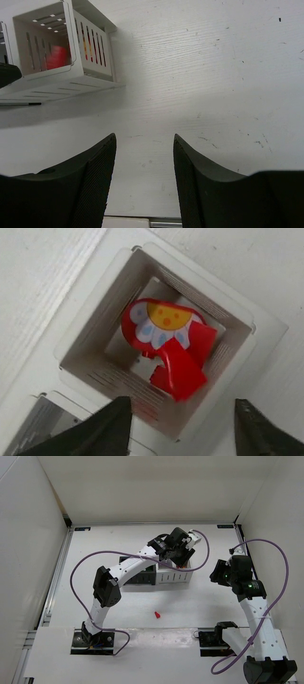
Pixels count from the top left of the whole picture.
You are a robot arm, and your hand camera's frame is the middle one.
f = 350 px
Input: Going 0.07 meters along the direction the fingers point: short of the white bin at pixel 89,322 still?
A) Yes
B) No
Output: B
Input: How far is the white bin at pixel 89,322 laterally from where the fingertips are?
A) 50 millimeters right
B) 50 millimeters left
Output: B
